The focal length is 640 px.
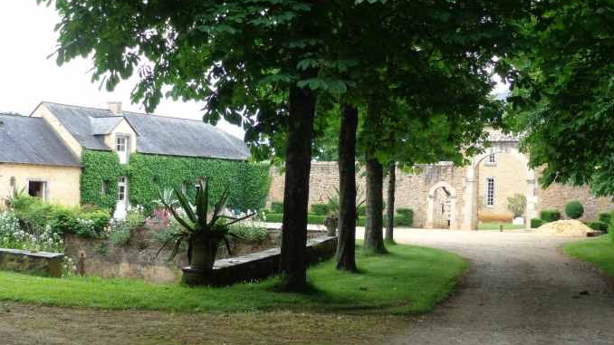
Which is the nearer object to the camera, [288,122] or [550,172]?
[288,122]

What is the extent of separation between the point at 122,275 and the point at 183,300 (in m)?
9.06

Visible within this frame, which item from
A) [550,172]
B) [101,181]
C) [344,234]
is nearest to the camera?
[344,234]

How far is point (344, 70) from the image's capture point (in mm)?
6825

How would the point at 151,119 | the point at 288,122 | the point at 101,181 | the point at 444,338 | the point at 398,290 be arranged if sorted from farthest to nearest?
the point at 151,119, the point at 101,181, the point at 398,290, the point at 288,122, the point at 444,338

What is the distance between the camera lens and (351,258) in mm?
11852

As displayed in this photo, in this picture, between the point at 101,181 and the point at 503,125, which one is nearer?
the point at 503,125

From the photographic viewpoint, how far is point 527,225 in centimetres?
3321

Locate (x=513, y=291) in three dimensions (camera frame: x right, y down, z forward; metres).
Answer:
(3.53, 2.03, 10.93)

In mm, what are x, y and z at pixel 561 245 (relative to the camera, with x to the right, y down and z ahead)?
(8747, 2526, 21977)

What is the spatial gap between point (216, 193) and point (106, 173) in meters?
7.02

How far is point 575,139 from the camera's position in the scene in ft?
40.9

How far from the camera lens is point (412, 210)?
35.3 metres

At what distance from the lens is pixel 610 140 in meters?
12.1

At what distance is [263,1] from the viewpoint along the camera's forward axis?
707 centimetres

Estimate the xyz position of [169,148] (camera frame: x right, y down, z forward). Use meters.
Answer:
(-7.60, -1.35, 35.15)

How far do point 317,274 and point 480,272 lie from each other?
4163mm

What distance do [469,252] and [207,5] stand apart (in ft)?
46.2

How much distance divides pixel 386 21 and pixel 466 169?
2632 cm

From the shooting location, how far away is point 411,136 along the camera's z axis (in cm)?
1435

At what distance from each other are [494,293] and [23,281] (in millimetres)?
7280

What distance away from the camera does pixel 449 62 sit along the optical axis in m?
9.85

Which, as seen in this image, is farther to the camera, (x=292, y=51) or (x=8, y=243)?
(x=8, y=243)
